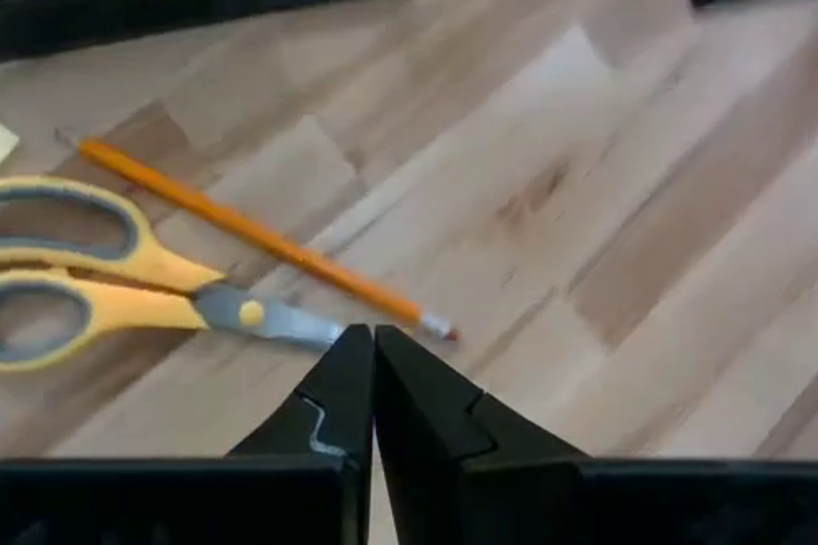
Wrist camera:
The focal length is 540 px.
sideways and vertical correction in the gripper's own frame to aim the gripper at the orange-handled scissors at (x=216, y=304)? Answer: Move 0.058 m left and 0.036 m down.
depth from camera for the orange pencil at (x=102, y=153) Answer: It's roughly 0.216 m from the lens.
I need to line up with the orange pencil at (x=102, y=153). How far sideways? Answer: 0.104 m left or so.
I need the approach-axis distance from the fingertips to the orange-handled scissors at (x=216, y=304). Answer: 0.102 m or so.
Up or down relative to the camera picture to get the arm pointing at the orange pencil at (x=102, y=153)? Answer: Up.
